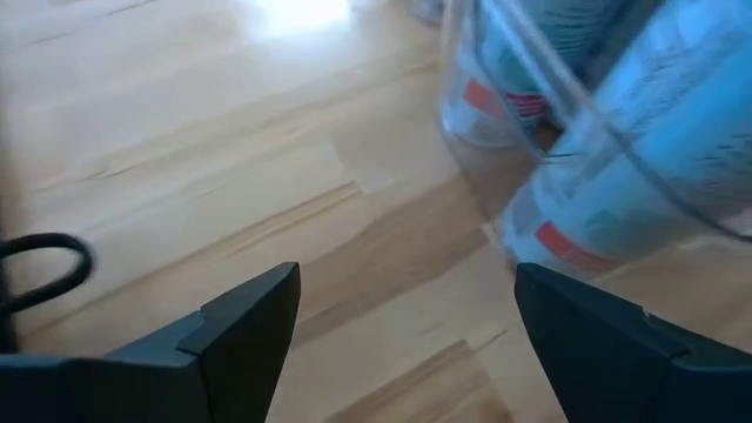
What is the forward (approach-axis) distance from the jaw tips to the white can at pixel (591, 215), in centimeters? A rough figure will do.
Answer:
About 3 cm
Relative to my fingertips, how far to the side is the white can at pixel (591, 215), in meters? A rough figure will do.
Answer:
Right 0.07 m
